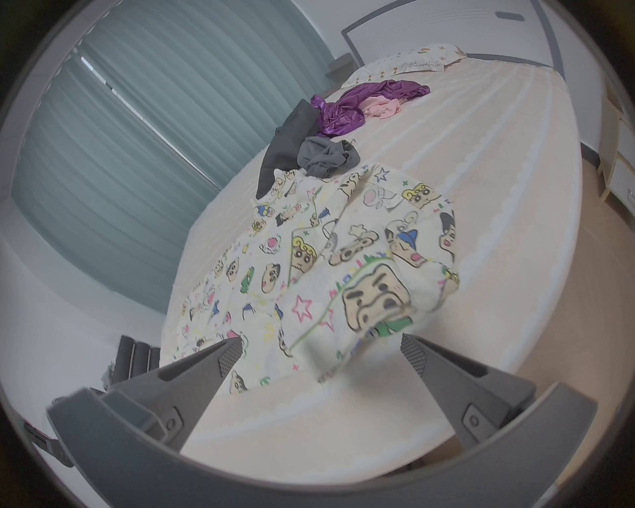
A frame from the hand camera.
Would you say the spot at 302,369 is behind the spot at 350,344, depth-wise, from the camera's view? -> yes
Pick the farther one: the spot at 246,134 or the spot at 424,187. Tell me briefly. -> The spot at 246,134 is further.
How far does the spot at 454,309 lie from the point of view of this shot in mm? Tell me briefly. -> I'd estimate 112 millimetres.
